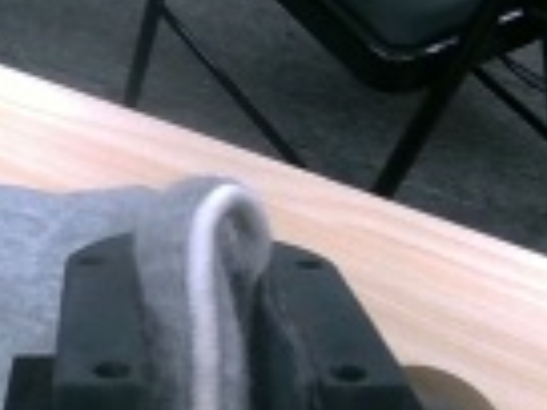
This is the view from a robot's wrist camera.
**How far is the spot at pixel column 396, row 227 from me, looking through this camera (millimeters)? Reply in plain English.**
The estimated depth of the spot at pixel column 396, row 227 from the camera is 323 millimeters.

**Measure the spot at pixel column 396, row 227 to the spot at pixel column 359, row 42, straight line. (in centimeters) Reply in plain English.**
As the crow flies, the spot at pixel column 396, row 227 to the spot at pixel column 359, row 42 is 49.3 centimeters.

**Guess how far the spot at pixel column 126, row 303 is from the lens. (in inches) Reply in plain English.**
The distance from the camera to the spot at pixel column 126, row 303 is 3.5 inches.

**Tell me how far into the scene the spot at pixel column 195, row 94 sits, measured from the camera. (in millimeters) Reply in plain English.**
Relative to the camera, the spot at pixel column 195, row 94 sits at a depth of 1270 millimeters.

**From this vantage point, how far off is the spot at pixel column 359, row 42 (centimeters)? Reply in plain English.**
The range from the camera to the spot at pixel column 359, row 42 is 79.2 centimeters.

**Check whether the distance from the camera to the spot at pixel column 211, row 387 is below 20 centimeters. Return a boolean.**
True

